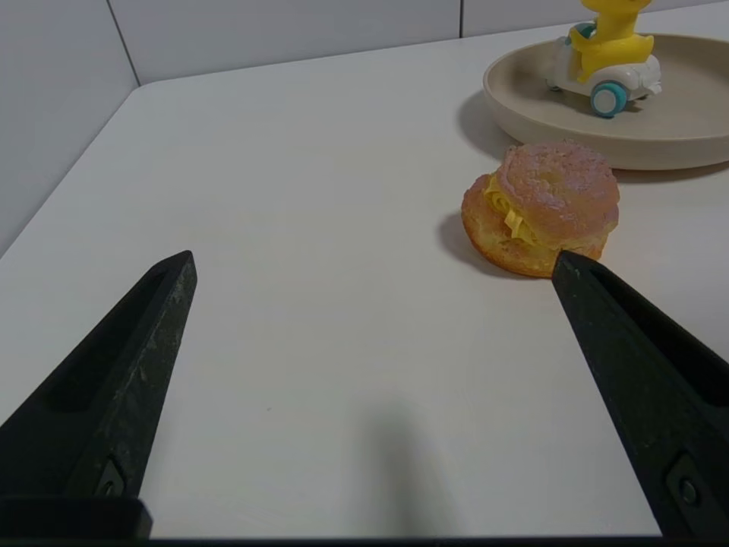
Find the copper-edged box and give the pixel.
not in view

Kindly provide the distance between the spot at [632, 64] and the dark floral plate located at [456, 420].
not in the image

